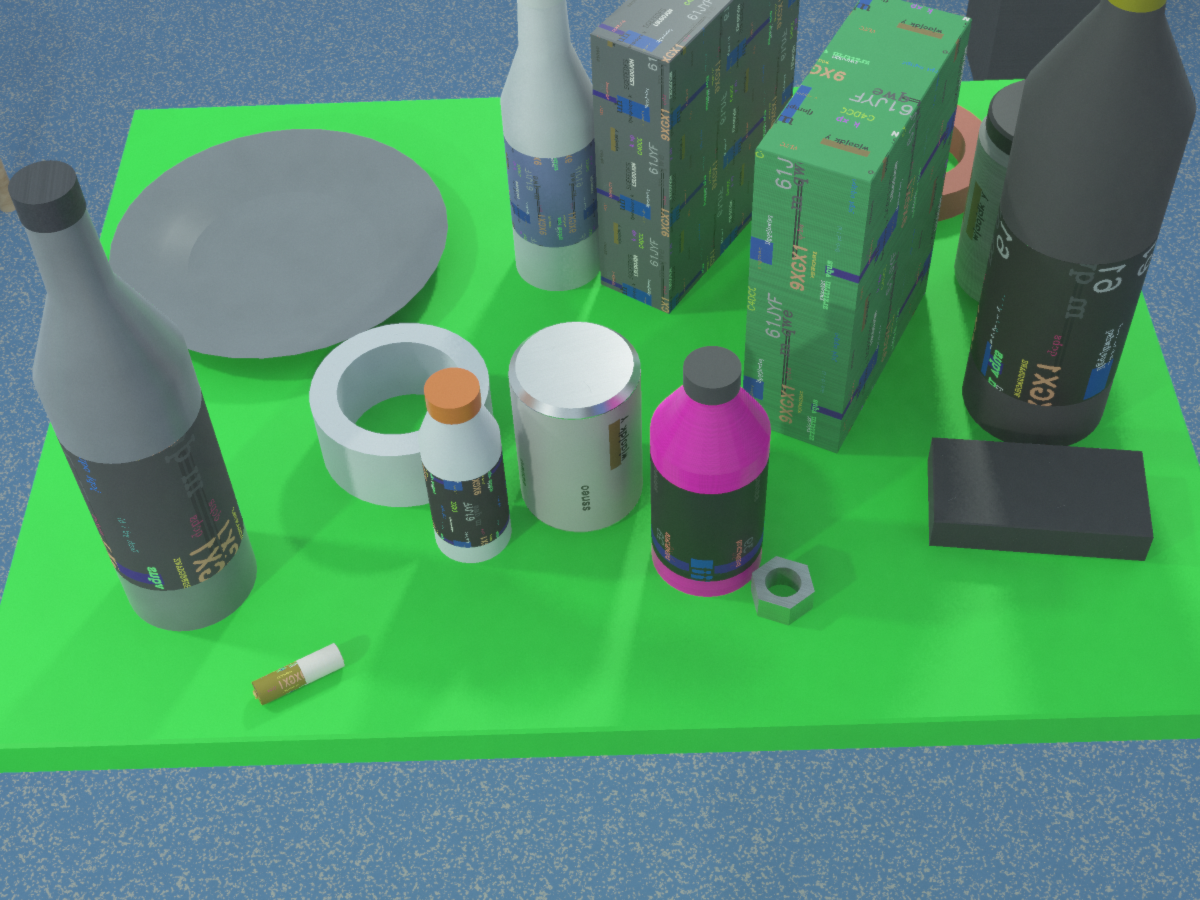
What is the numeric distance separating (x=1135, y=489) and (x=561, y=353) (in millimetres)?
343

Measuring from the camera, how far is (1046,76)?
0.836m

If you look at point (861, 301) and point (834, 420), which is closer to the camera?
point (861, 301)

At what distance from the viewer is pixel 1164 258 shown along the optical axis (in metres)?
2.320

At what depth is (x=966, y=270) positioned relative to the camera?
1.068m

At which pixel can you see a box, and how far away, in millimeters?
[849, 214], 856 millimeters

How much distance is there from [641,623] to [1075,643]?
0.242 m

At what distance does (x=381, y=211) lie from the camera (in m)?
1.147

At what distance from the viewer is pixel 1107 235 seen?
86.3 centimetres

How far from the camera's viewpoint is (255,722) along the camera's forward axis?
889 mm

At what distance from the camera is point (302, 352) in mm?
1040

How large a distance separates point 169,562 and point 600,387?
0.829ft

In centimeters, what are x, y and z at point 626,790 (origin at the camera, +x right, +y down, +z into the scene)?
(2.9, 37.8, 180.0)

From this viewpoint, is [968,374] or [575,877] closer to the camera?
[968,374]

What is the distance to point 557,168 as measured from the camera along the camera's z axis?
1.019 m

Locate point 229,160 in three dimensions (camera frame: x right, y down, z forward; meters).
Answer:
(-0.268, -0.209, 1.174)

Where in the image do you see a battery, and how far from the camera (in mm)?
(297, 674), 893 mm

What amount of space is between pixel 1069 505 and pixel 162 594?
0.518 meters

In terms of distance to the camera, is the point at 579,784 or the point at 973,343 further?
the point at 579,784
